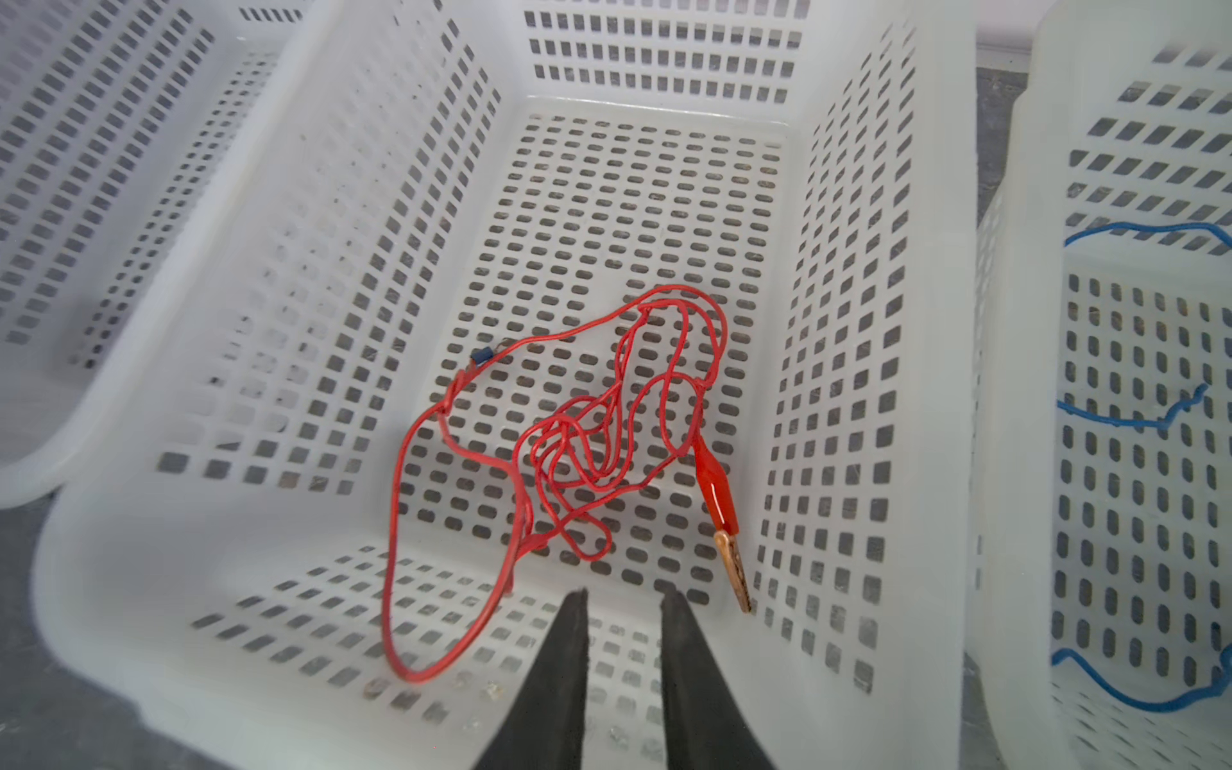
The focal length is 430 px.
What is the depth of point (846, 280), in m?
0.178
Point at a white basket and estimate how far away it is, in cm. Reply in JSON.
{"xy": [408, 233], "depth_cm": 23.4}
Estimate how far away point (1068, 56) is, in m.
0.149
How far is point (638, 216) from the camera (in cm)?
26.0
